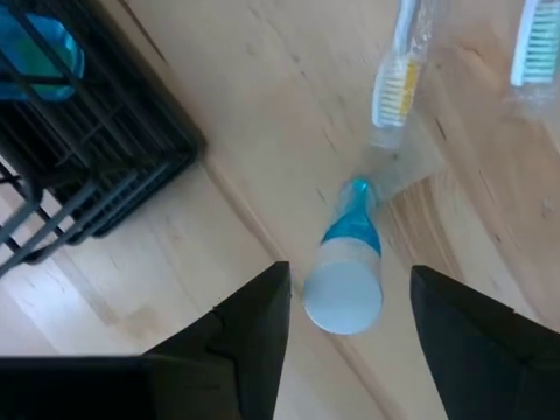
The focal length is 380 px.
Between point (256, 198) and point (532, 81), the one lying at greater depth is point (256, 198).
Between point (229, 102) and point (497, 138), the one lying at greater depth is point (229, 102).
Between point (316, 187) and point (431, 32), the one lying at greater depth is point (316, 187).
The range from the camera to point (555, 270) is 6.6 inches.
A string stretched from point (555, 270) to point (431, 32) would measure 5.0 inches.
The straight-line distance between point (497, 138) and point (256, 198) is 4.7 inches.
